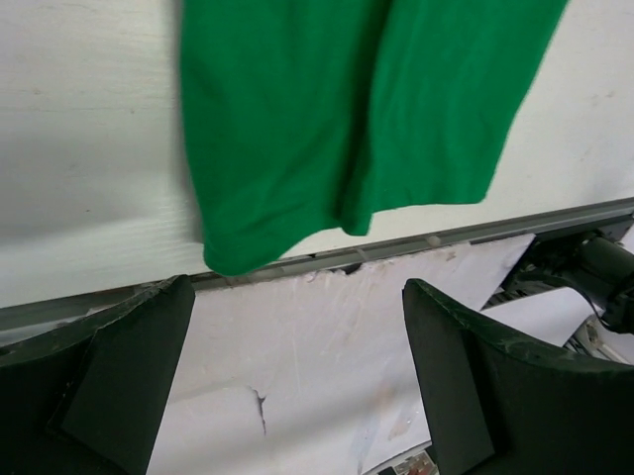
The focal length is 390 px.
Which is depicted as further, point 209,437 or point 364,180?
point 209,437

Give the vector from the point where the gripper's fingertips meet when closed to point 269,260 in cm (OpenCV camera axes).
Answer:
(-1.3, -0.7, 3.6)

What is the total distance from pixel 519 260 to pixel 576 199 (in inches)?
3.05

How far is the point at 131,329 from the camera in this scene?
102 mm

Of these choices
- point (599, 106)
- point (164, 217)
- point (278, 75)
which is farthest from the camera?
point (599, 106)

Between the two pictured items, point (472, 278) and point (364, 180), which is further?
point (472, 278)

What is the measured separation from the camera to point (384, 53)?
6.36 inches

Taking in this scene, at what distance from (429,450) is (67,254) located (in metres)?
0.739

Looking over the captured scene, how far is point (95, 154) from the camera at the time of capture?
0.151 m

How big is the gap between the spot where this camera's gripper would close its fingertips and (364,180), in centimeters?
7.0

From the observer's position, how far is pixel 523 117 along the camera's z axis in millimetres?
259

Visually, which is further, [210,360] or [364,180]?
[210,360]

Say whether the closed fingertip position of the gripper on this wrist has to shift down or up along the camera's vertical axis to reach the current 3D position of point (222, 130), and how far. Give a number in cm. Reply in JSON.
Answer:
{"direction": "up", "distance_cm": 6.1}

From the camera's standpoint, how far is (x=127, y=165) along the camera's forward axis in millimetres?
159

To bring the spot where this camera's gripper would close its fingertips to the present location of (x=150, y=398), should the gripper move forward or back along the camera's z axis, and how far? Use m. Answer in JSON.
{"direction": "back", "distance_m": 0.035}

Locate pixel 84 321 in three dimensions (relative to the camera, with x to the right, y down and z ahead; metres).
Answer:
(-0.058, 0.021, 0.099)

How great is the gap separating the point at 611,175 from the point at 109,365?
0.456 metres

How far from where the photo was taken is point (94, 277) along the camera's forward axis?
0.603 ft

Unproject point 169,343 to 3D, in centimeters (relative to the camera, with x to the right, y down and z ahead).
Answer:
(-4.7, 3.4, 13.0)

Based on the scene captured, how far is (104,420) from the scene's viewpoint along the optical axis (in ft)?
0.295

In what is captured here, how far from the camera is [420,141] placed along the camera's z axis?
216 millimetres

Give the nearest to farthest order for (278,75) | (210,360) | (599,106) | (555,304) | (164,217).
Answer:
(278,75) < (164,217) < (210,360) < (599,106) < (555,304)

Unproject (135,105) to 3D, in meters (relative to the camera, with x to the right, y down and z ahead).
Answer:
(-0.066, -0.052, 0.147)

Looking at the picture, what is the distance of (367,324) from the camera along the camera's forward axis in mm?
324

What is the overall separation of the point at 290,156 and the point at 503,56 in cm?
13.0

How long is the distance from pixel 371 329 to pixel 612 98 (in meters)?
0.260
